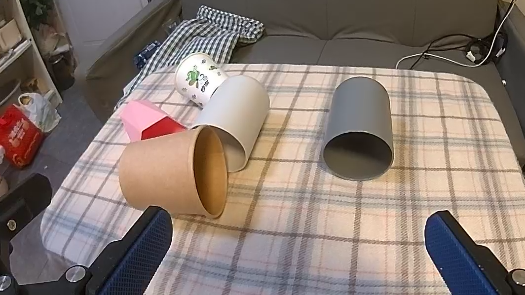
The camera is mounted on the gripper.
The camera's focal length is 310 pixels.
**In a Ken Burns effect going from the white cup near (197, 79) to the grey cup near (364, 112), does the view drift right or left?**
Right.

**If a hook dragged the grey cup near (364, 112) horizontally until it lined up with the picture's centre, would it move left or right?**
Left.

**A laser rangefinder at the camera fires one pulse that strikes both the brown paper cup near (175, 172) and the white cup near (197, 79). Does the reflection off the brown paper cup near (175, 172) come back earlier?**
Yes.

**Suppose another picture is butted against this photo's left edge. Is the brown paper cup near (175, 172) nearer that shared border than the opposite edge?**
Yes.

